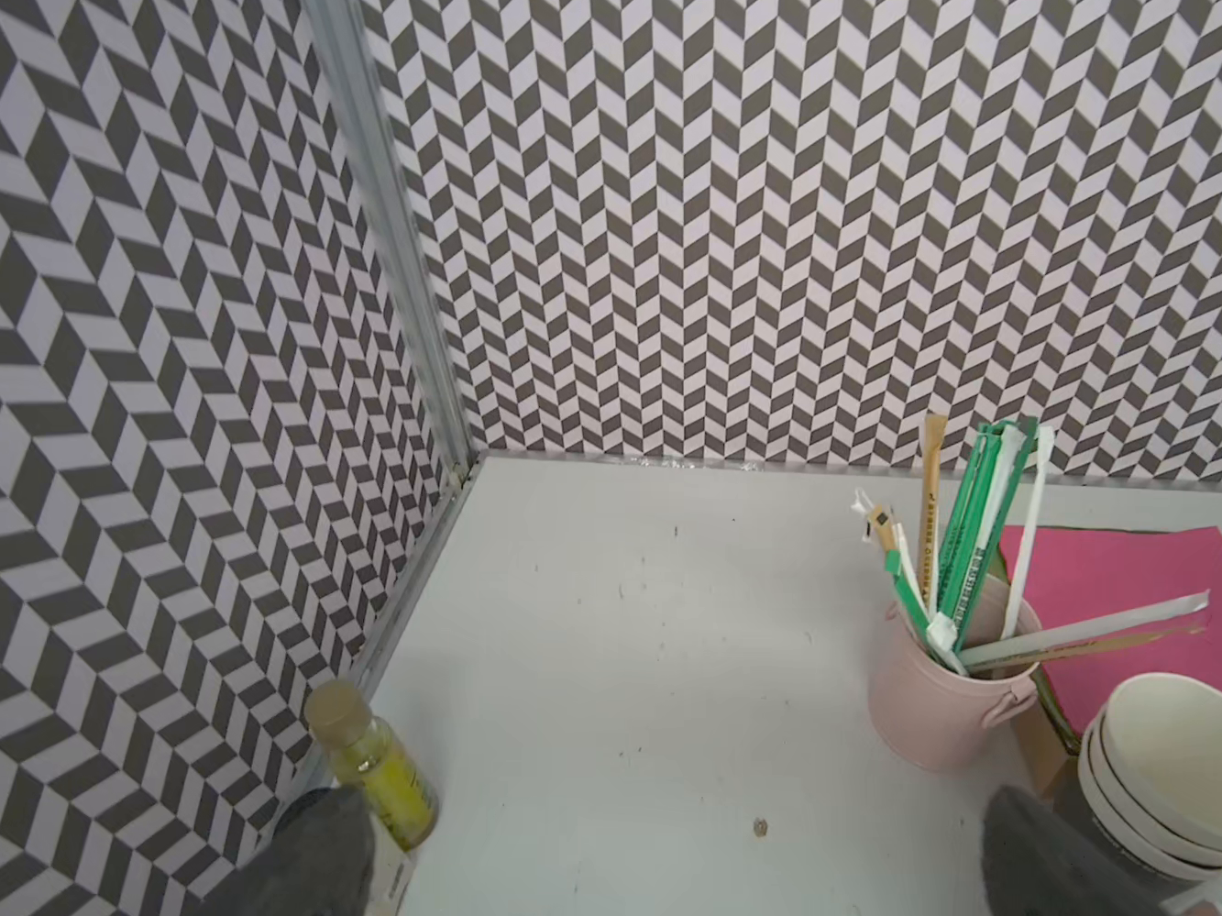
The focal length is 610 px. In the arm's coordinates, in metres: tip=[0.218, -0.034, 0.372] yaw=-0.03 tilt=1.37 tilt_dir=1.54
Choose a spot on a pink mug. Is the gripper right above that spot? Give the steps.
Pink mug: at (935, 709)
Going straight down, the gripper lands: below the picture
Gap right in the picture ≈ 0.195 m
Gap up in the picture ≈ 0.185 m
Picture right, in the arm's axes = (cos(yaw), sin(yaw)) = (cos(-0.03), sin(-0.03)) = (1.000, -0.030)
Picture up, in the arm's axes = (-sin(yaw), cos(yaw)) = (0.030, 1.000)
Move = gap right × picture right + gap up × picture up = 0.195 × (1.000, -0.030) + 0.185 × (0.030, 1.000) = (0.201, 0.179) m
Target = tip + move = (0.218, -0.034) + (0.201, 0.179) = (0.419, 0.145) m
Distance to move = √(0.201² + 0.179²) = 0.269 m
Lined up (within 0.02 m)? 0.269 ≥ 0.02, so no
